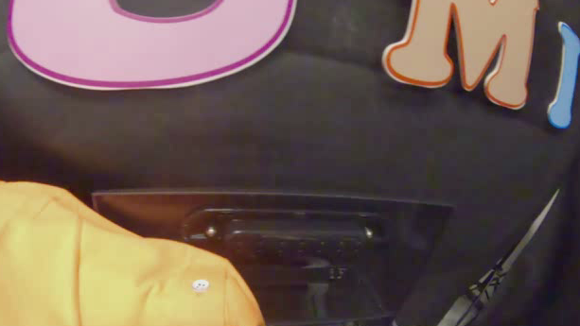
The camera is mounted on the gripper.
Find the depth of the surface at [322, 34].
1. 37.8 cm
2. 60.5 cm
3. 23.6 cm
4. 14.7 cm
3.
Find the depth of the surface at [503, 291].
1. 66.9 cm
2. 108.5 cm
1.
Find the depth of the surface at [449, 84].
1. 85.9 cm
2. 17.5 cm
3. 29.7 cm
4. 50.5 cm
3.
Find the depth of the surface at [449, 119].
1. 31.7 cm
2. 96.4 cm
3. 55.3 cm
1.
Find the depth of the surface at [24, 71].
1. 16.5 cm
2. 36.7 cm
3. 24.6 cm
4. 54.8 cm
1.
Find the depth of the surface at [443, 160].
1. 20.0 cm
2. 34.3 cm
2.
